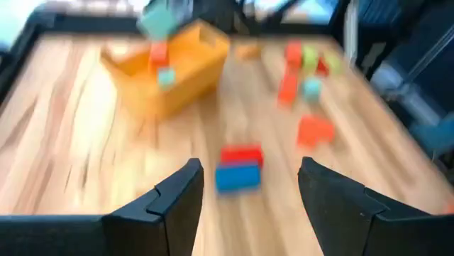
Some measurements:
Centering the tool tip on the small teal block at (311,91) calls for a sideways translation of 6.0 inches right.
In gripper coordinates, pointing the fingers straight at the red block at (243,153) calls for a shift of 0.4 inches right and 3.7 inches down.
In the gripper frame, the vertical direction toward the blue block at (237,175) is down.
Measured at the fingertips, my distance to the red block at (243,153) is 9.2 inches.
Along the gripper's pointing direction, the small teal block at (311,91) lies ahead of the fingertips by 14.2 inches.
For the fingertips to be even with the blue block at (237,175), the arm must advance 7.1 inches.
